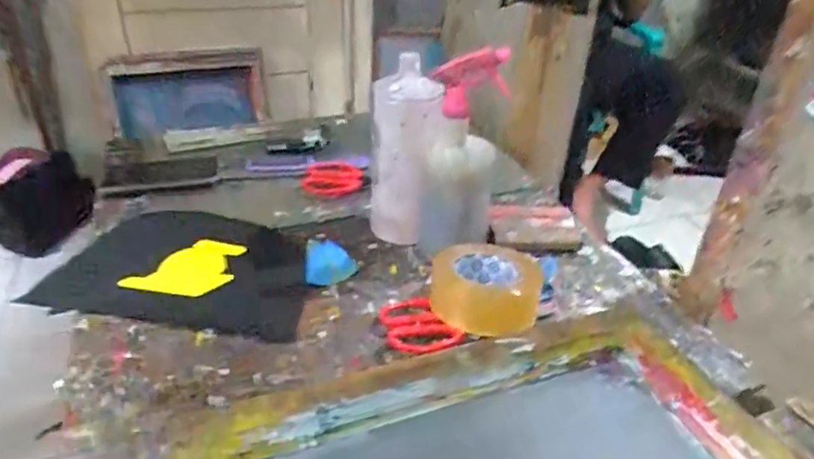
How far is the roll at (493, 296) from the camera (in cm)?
63.0
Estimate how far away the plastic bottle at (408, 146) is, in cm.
71.1
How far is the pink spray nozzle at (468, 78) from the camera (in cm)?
61.1
